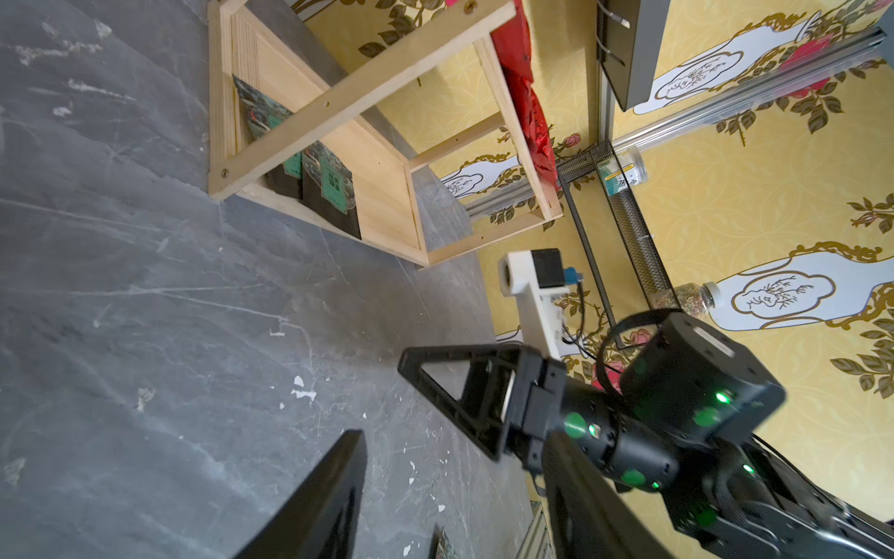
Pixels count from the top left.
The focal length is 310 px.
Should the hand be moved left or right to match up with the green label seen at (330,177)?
left

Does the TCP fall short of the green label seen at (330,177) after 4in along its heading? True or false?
true

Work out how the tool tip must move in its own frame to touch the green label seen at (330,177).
4.7in to the left, 1.0in up, 10.2in forward

